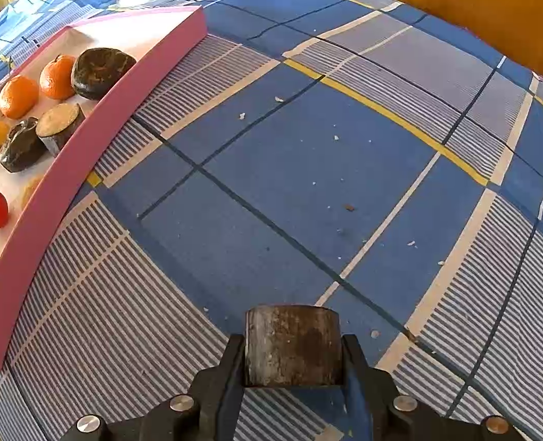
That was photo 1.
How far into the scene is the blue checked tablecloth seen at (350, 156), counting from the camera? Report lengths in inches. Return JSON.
{"result_in": 6.8}
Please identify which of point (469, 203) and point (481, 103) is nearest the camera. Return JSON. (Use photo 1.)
{"result": "point (469, 203)"}
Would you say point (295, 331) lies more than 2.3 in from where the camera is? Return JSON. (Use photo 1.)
{"result": true}
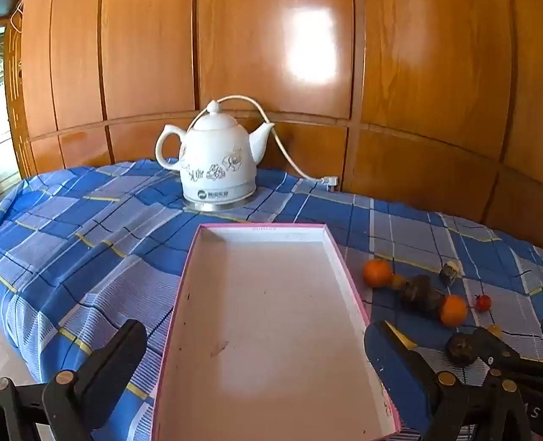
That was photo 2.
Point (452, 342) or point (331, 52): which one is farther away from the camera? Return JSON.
{"result": "point (331, 52)"}
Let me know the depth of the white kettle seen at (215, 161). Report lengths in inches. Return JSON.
{"result_in": 17.4}
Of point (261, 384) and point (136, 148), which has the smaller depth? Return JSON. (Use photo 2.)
{"result": "point (261, 384)"}
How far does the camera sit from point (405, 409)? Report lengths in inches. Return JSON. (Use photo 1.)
{"result_in": 2.6}
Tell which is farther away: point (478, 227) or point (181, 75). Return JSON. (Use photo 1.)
{"result": "point (181, 75)"}
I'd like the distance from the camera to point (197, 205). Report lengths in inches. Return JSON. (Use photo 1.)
{"result_in": 6.3}
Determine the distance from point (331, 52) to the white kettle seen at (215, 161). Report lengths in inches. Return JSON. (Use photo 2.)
{"result_in": 13.7}
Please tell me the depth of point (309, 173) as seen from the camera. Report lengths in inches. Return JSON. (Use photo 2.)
{"result_in": 24.4}
